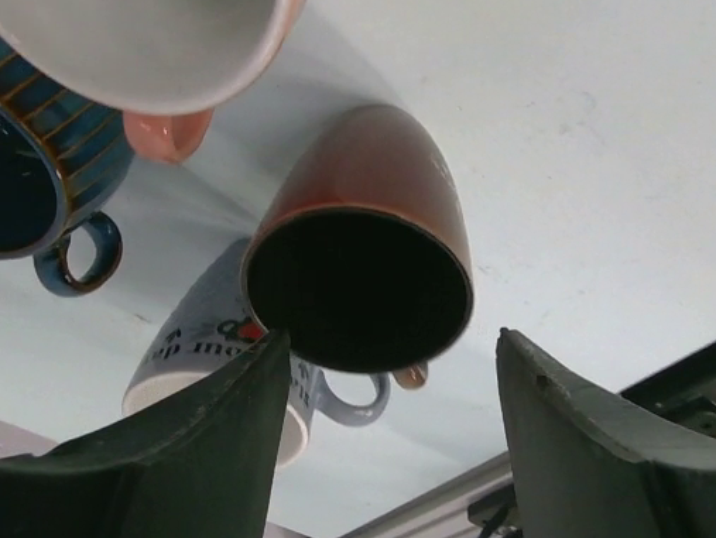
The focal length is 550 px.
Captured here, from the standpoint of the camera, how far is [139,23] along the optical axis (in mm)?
136

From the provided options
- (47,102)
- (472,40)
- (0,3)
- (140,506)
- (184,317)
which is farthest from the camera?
(184,317)

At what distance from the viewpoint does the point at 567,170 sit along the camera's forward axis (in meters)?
0.218

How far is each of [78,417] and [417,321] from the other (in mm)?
304

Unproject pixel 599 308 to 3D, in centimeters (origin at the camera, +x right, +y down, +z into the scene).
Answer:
(12.0, 2.0, 26.6)

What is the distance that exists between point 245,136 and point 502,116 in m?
0.102

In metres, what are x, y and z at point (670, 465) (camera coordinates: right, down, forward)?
(0.032, 0.020, 0.055)

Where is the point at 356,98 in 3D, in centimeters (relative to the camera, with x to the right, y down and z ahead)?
(0.0, -6.4, 20.9)

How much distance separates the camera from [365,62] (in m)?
0.200

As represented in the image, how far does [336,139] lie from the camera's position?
0.181 meters

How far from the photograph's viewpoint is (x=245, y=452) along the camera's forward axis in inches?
4.24

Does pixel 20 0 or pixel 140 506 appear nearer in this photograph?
pixel 140 506

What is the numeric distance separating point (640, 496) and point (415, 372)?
136 mm

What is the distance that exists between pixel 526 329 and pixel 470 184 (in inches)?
3.74

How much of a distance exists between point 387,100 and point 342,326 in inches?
3.45

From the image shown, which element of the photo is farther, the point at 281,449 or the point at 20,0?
the point at 281,449

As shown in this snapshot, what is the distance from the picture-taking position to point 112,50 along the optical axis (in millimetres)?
128

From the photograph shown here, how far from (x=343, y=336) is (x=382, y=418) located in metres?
0.184

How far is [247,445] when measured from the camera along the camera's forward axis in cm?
10.9

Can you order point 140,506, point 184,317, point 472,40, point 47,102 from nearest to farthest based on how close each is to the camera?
1. point 140,506
2. point 47,102
3. point 472,40
4. point 184,317

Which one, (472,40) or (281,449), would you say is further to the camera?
(281,449)

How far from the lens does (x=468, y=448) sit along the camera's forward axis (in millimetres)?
363

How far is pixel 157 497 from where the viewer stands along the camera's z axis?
0.071 metres
